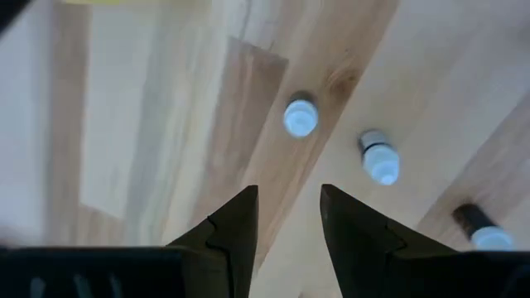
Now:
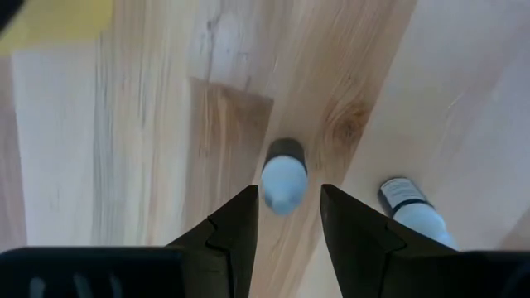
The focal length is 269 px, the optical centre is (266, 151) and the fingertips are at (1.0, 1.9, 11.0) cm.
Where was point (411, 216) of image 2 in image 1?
[377, 152]
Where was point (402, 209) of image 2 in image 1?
[372, 148]
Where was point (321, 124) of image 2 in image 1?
[322, 82]
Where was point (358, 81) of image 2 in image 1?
[353, 53]
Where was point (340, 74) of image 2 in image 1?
[341, 46]
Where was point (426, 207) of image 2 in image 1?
[388, 148]
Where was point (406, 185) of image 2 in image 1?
[379, 135]
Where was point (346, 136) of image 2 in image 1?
[340, 94]
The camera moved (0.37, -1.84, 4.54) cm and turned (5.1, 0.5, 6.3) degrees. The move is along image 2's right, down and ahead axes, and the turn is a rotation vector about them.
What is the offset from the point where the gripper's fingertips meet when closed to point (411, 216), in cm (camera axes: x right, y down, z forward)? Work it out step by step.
Match in image 1: (377, 152)
Lens distortion: small
Without the rotation = (377, 152) rotated by (-5.1, -0.5, -6.3) degrees = (375, 164)
Disparity in y = 164 − 216 = -52 px
Pixels from centre = 164 − 151 = 13 px
Depth = (focal length × move down − pixels from centre × move ahead) / disparity = (269 × (-1.84) − 13 × 4.54) / (-52) = (-494.96 − 59.02) / (-52) = -553.98 / (-52) = 10.7 cm
Right of the camera = (x − centre x) × depth / focal length = (411 − 266) × 10.7 / 269 = 5.8 cm
Down from the camera = (y − centre y) × depth / focal length = (216 − 151) × 10.7 / 269 = 2.6 cm
Offset = (right, down, depth) − fingertips = (5.8, 2.6, 10.7) − (1.0, 1.9, 11.0) = (4.8, 0.7, -0.3) cm
Between the fingers? maybe
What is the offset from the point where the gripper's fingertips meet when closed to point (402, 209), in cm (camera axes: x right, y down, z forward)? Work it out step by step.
Match in image 1: (372, 148)
Lens distortion: small
Without the rotation = (372, 148) rotated by (-5.1, -0.5, -6.3) degrees = (370, 160)
Disparity in y = 160 − 209 = -49 px
Pixels from centre = 160 − 151 = 9 px
Depth = (focal length × move down − pixels from centre × move ahead) / disparity = (269 × (-1.84) − 9 × 4.54) / (-49) = (-494.96 − 40.86) / (-49) = -535.82 / (-49) = 10.9 cm
Right of the camera = (x − centre x) × depth / focal length = (402 − 266) × 10.9 / 269 = 5.5 cm
Down from the camera = (y − centre y) × depth / focal length = (209 − 151) × 10.9 / 269 = 2.4 cm
Offset = (right, down, depth) − fingertips = (5.5, 2.4, 10.9) − (1.0, 1.9, 11.0) = (4.5, 0.5, -0.1) cm
Between the fingers? maybe
